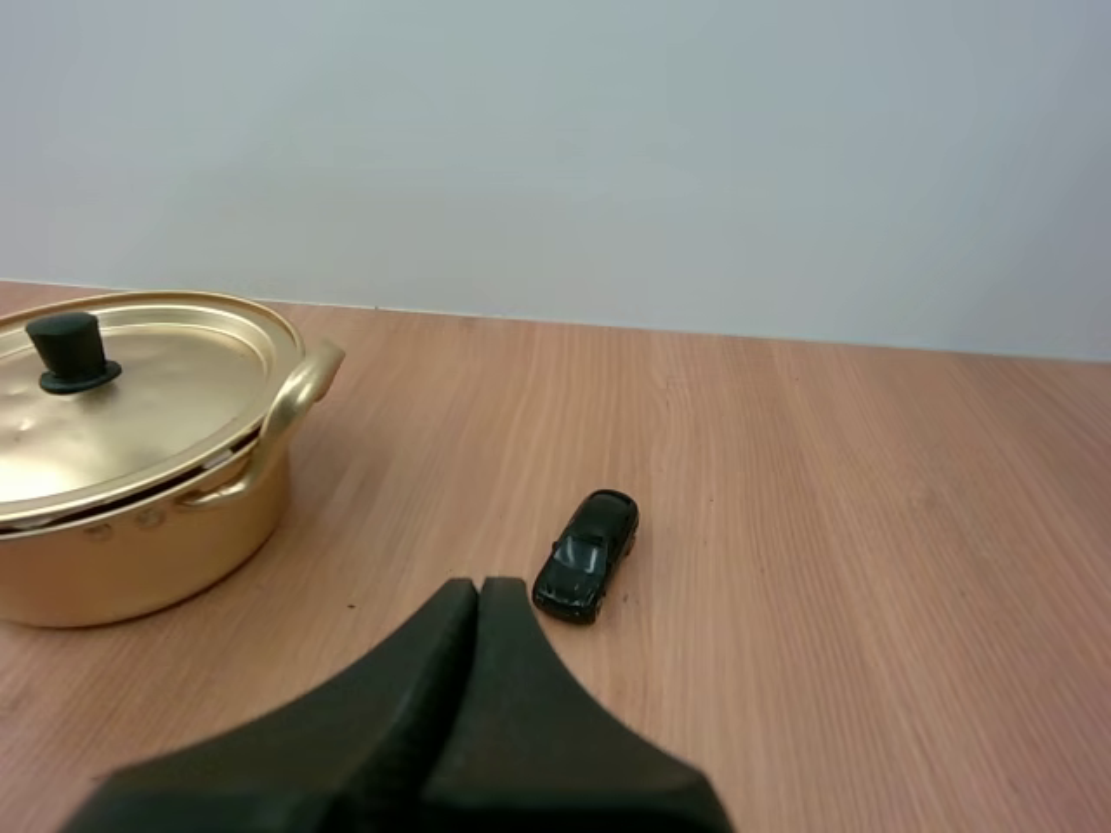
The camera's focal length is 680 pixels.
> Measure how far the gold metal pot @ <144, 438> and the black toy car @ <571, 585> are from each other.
169 mm.
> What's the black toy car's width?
26 mm.
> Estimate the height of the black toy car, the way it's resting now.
21 mm.
